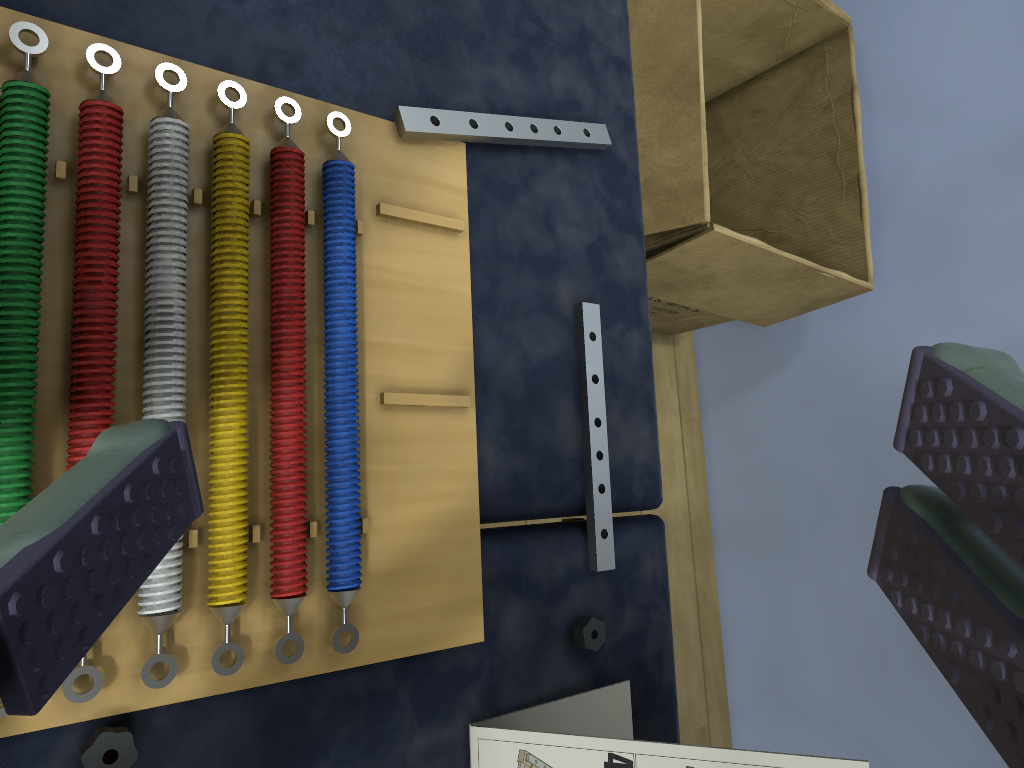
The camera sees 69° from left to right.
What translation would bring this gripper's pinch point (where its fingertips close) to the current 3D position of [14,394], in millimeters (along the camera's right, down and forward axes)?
(-293, -8, 300)

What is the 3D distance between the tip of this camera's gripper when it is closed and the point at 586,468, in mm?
613

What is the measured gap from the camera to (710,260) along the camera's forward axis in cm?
133.6

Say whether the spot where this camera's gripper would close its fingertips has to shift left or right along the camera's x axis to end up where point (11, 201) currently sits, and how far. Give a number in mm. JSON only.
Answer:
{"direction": "left", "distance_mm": 304}

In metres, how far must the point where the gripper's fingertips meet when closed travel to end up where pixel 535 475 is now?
0.575

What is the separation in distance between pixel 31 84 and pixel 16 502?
0.255 metres

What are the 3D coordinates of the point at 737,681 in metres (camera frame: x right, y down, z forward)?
(0.575, 0.759, 1.886)

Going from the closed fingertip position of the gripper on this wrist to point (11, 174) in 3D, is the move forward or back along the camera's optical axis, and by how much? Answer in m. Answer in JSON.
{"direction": "forward", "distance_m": 0.315}

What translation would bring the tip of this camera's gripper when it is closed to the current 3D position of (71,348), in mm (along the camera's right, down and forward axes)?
(-278, -36, 330)

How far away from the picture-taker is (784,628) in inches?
70.27

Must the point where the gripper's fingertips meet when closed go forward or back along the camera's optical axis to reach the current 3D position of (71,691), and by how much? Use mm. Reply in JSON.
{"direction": "forward", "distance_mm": 306}

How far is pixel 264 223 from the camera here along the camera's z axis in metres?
0.562

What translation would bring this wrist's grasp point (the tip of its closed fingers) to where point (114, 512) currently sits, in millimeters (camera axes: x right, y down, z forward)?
(-62, 4, -23)

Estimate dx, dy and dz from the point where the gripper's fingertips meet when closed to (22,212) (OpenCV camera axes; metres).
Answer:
(-0.300, -0.118, 0.316)

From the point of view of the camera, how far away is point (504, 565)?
66.4 centimetres

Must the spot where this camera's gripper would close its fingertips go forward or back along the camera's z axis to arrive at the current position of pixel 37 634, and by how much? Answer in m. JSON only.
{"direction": "back", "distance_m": 0.040}

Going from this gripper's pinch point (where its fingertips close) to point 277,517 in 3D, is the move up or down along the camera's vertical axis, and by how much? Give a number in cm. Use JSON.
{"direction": "down", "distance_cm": 7.9}

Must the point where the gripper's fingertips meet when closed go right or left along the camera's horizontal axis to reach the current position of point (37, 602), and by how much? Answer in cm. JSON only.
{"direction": "left", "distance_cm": 6.3}
